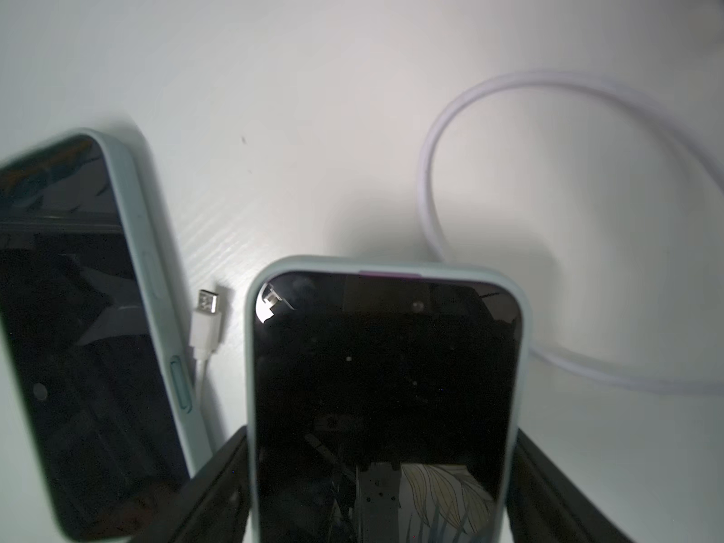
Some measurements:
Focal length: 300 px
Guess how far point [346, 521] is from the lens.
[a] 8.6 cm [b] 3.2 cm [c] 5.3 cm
[a] 8.6 cm
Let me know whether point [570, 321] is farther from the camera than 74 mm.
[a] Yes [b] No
[a] Yes
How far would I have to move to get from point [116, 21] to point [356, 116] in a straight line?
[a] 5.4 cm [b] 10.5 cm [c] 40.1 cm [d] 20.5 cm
[b] 10.5 cm
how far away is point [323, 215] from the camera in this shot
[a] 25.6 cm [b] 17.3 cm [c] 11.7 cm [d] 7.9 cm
[c] 11.7 cm
